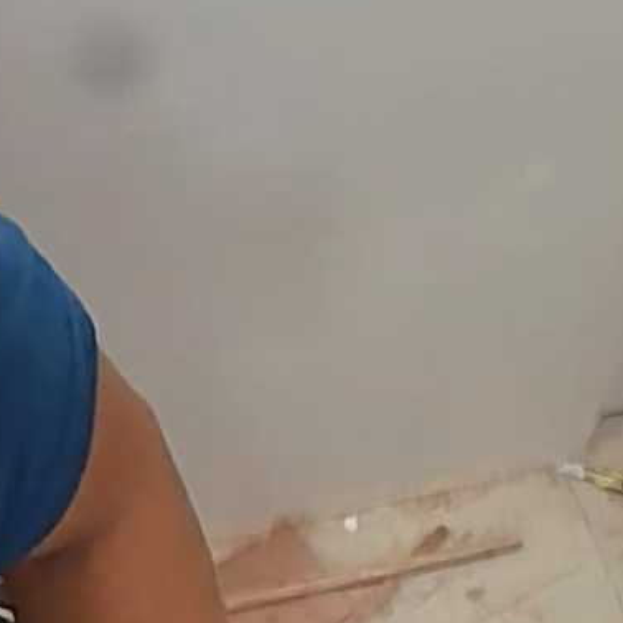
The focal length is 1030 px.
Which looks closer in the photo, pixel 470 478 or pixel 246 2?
pixel 246 2

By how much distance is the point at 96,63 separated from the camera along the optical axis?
857mm

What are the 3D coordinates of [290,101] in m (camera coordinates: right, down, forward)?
(-0.017, -0.181, 0.899)

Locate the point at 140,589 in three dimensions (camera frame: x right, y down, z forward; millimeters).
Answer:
(-66, 107, 402)

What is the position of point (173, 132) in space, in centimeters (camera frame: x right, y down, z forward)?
(-12.0, -15.6, 92.2)

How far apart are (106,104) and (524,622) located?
1017mm

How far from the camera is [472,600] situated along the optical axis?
1.539 metres

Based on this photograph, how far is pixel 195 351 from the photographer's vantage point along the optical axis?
3.652 ft

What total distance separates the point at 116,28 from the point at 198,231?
0.791 ft

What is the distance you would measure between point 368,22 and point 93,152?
0.278 metres

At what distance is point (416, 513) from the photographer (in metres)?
1.603

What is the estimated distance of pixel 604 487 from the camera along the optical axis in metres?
1.619

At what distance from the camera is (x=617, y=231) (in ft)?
3.335

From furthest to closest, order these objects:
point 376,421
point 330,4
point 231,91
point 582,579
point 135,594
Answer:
point 582,579
point 376,421
point 231,91
point 330,4
point 135,594

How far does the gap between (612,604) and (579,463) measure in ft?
0.826

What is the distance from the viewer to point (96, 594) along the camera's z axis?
0.403 meters

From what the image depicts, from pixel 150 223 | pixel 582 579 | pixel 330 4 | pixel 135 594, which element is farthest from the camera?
pixel 582 579

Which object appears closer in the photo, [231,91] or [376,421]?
[231,91]

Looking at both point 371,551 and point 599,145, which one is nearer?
point 599,145

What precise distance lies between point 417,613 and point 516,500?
0.248 meters

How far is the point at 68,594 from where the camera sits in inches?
16.06

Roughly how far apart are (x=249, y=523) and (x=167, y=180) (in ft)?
2.556

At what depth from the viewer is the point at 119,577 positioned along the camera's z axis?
399 mm
